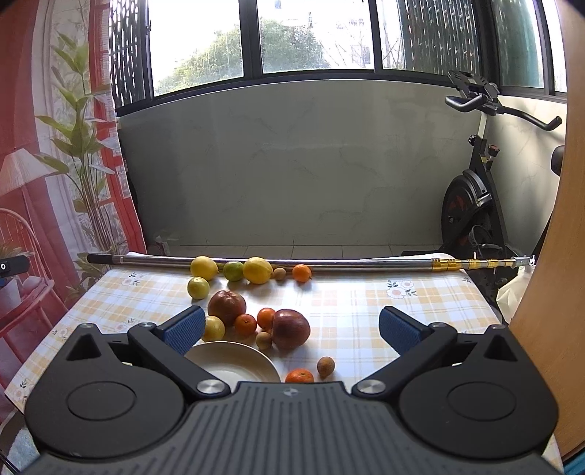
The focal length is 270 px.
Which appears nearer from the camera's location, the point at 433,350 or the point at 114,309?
the point at 433,350

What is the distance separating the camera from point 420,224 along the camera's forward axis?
153.5 centimetres

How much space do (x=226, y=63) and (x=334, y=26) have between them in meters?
0.700

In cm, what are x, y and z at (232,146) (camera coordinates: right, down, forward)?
(-33.6, -55.3, 149.8)

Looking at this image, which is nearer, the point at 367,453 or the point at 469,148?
the point at 367,453

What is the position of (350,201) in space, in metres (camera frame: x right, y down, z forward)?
(0.345, -0.234, 1.549)

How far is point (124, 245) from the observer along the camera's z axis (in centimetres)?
104.2

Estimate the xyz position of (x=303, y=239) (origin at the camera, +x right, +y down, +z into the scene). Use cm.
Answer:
(8.2, -1.0, 170.8)

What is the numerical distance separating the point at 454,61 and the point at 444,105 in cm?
44.0

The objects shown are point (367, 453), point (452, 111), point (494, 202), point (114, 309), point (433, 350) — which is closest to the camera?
point (367, 453)

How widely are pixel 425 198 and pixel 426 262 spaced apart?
1.074 meters

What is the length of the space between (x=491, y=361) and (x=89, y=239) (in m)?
1.182

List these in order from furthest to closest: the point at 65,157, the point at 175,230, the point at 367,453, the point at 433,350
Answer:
the point at 175,230, the point at 65,157, the point at 433,350, the point at 367,453

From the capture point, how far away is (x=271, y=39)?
130.5 cm

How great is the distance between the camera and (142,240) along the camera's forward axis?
3.752 feet

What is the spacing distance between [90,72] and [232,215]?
1.193m

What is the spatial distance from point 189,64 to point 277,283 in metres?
1.642

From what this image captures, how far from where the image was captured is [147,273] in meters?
0.643

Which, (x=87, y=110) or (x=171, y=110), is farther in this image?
(x=171, y=110)

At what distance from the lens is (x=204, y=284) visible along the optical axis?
0.538 metres

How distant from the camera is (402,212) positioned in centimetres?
152.6

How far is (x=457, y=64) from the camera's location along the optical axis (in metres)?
1.223

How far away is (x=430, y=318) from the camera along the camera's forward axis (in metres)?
0.433
